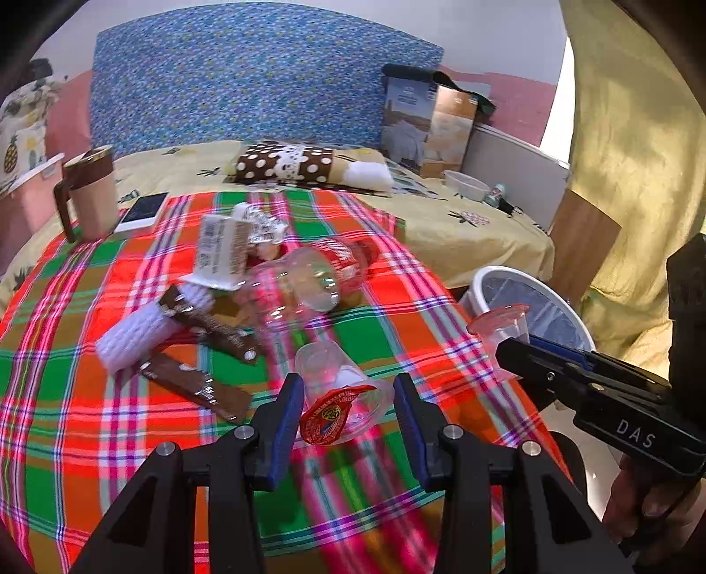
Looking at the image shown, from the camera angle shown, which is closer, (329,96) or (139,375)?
(139,375)

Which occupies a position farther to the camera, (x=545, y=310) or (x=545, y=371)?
(x=545, y=310)

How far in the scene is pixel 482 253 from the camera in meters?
0.761

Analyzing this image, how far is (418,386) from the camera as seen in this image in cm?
20.2

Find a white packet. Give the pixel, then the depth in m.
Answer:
(221, 252), 0.204 m

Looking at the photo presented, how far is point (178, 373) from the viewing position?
0.158 metres

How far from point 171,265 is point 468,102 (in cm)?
140.4

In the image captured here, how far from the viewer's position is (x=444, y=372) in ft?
0.717

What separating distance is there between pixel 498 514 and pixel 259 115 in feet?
5.043

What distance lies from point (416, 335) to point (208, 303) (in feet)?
0.617

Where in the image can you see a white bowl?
(466,183)

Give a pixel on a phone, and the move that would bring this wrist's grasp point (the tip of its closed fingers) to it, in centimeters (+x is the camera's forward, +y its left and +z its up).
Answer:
[143, 210], offset (18.7, 32.8, 19.2)

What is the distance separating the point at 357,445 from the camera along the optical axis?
0.523ft

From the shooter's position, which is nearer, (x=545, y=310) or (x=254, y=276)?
(x=254, y=276)

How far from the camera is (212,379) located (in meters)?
0.166

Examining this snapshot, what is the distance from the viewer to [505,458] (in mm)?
65

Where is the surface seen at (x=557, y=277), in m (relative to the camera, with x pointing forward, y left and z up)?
(0.926, -0.896, 0.140)

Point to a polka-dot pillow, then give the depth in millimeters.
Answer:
(291, 166), 685 millimeters

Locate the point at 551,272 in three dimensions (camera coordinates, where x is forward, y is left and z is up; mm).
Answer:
(935, -868, 161)

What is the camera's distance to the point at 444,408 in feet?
0.621

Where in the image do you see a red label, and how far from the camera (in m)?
(339, 260), 0.218 m

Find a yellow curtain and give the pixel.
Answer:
(636, 155)

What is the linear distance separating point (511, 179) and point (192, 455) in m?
1.438
